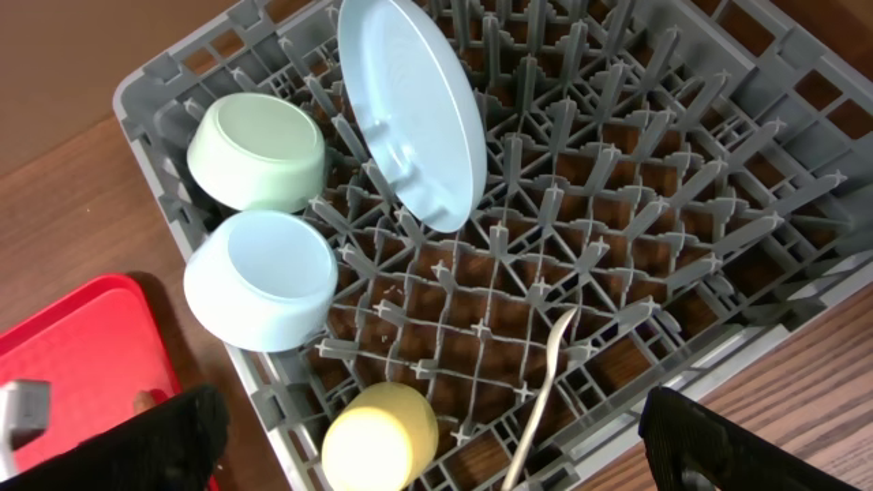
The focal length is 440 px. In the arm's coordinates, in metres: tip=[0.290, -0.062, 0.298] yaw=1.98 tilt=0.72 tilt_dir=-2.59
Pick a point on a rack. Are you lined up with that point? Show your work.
Rack: pixel (655, 205)
Where the gripper would land, going straight down: (475, 381)
Gap right in the image: about 0.134 m
Gap up in the image: about 0.125 m
Image right, in the arm's axes = (cos(yaw), sin(yaw)) = (cos(1.98), sin(1.98)) = (-0.398, 0.917)
Image up, in the arm's axes = (-sin(yaw), cos(yaw)) = (-0.917, -0.398)
Move = gap right * image right + gap up * image up = 0.134 * (-0.398, 0.917) + 0.125 * (-0.917, -0.398) = (-0.168, 0.073) m
New position = tip + move = (0.290, -0.062) + (-0.168, 0.073) = (0.122, 0.011) m
Distance to move = sqrt((-0.168)^2 + 0.073^2) = 0.183 m
Lined up (within 0.02 m)? 0.183 >= 0.02, so no
